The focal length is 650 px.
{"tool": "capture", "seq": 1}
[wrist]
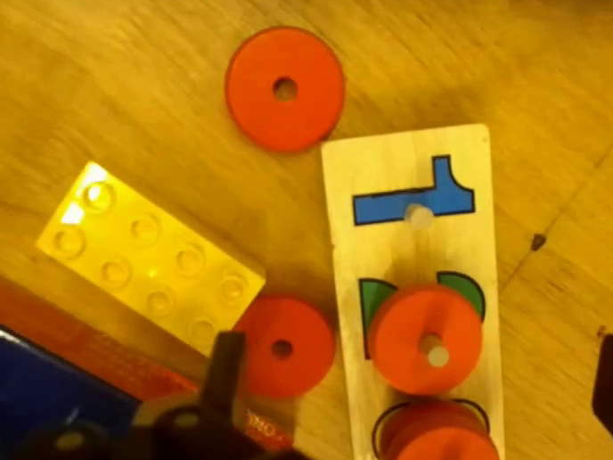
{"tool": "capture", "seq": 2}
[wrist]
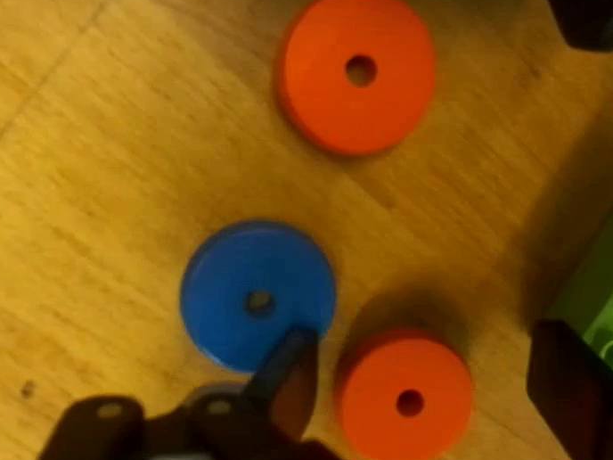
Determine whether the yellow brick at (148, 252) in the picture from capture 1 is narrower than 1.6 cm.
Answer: nope
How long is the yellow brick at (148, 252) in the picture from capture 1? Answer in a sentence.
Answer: That's around 6.2 cm.
